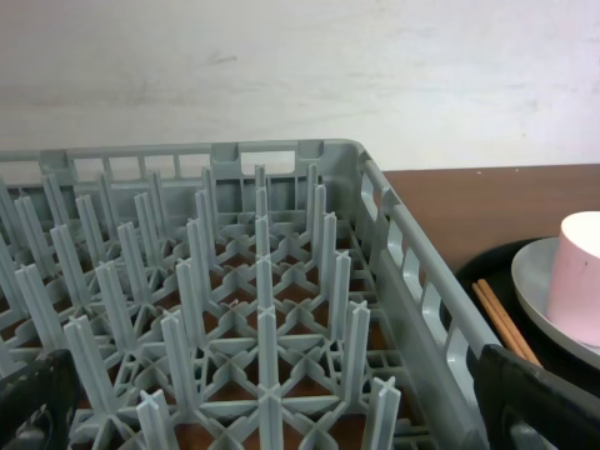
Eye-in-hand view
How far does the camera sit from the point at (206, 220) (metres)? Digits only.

0.375

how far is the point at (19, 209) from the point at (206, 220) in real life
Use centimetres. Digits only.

17.3

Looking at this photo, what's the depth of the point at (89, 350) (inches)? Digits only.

9.0

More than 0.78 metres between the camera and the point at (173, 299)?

no

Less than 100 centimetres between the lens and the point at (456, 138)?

yes

